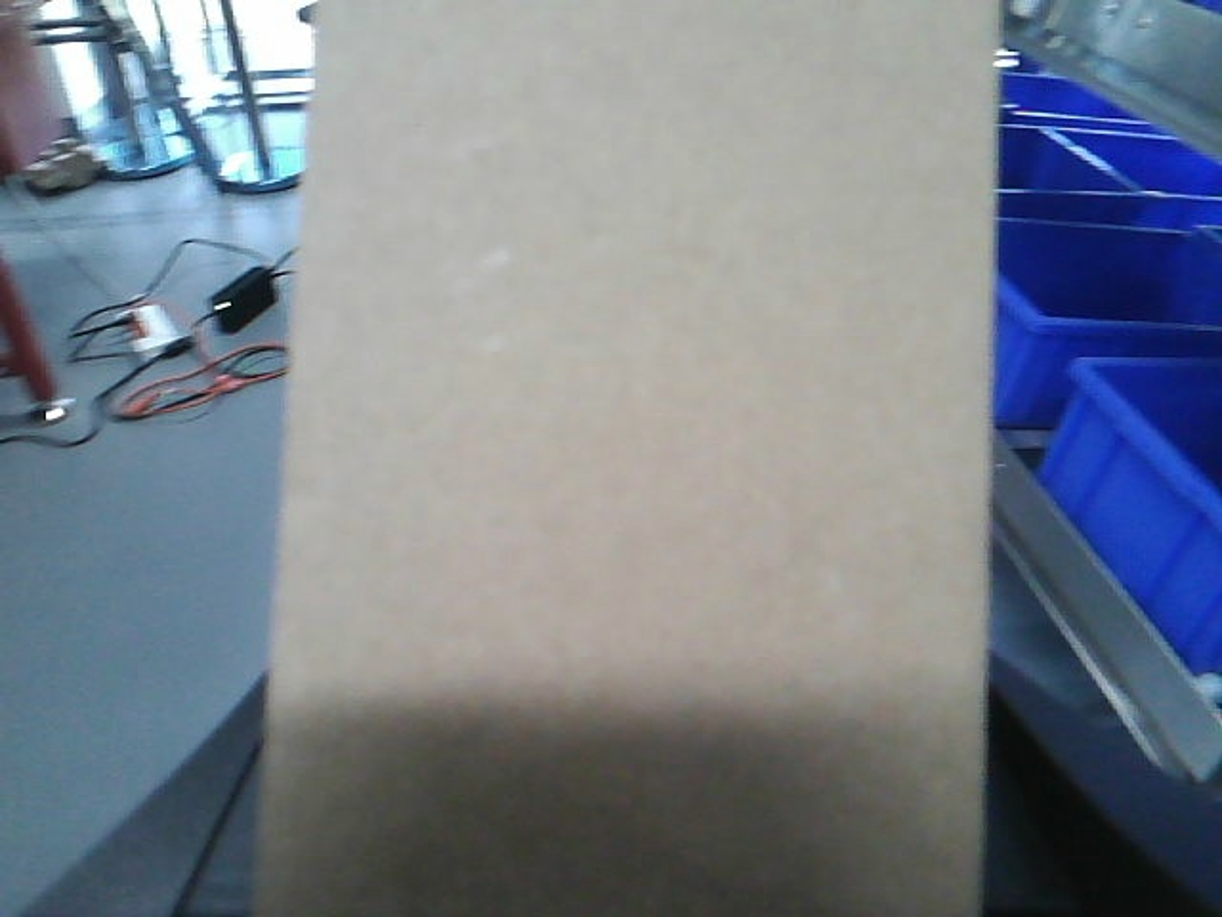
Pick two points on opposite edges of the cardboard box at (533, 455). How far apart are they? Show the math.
Physical span ≈ 5.5 cm
Edge pixels: (286, 451), (987, 465)
Apparent span = sqrt((987 - 286)^2 + (465 - 451)^2) = 701 px
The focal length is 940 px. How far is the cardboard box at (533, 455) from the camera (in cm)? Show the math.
Distance from the camera = focal length * physical span / apparent span = 940 * 5.5 / 701 = 7.4 cm
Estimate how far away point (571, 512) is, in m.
0.074
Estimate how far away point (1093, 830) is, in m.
0.071
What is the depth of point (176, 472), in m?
1.862
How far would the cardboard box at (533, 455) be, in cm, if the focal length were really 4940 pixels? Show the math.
Distance from the camera = focal length * physical span / apparent span = 4940 * 5.5 / 701 = 38.8 cm
